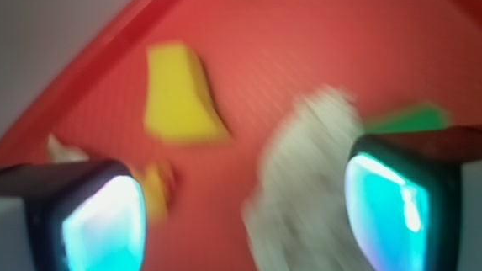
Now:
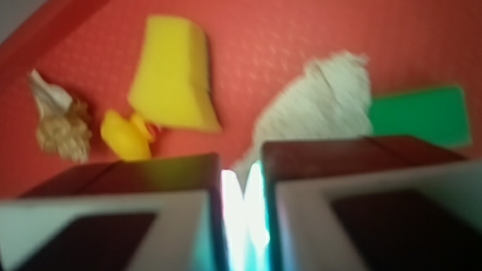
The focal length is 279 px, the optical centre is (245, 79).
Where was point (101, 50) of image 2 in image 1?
[111, 111]
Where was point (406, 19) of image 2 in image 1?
[377, 48]
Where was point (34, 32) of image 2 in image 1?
[49, 102]
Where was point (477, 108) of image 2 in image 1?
[456, 116]
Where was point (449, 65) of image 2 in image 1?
[423, 82]
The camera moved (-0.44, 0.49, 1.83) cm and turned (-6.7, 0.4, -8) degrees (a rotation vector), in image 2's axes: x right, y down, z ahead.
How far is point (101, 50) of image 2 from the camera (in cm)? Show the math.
Same point in image 1: (111, 111)
Lens distortion: small
With the camera's turn undone = (111, 111) rotated by (6.7, -0.4, 8) degrees = (108, 59)
Disparity in y = 59 - 50 = 9 px, too small to triangulate
Depth ~ 16.8 cm
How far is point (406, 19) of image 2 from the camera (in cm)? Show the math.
Same point in image 1: (377, 48)
Lens distortion: too large to triangulate
Depth ~ 14.1 cm
